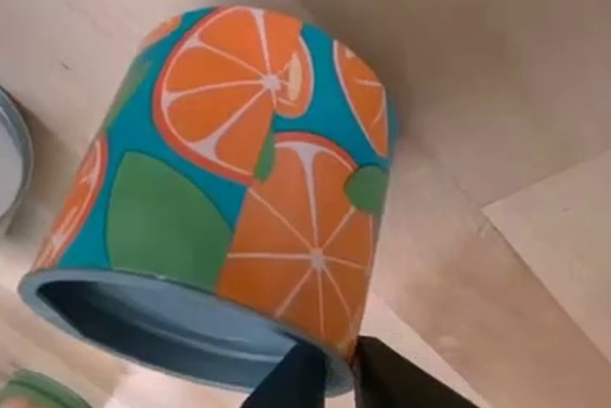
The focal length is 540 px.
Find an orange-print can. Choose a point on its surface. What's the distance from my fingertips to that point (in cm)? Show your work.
Where the fingertips would meet: pixel (349, 366), depth ≈ 10.9 cm
Orange-print can: pixel (203, 267), depth ≈ 7.8 cm
Ahead = object depth - fingertip depth = 7.8 - 10.9 = -3.1 cm
Right of the fingertips ≈ -2.4 cm
Down from the fingertips ≈ -1.9 cm
Total distance = sqrt(ahead^2 + right^2 + down^2) = sqrt((-3.1)^2 + (-2.4)^2 + (-1.9)^2) = 4.4 cm
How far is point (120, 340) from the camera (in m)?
0.122
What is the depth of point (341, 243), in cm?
9.1
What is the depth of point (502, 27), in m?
0.099
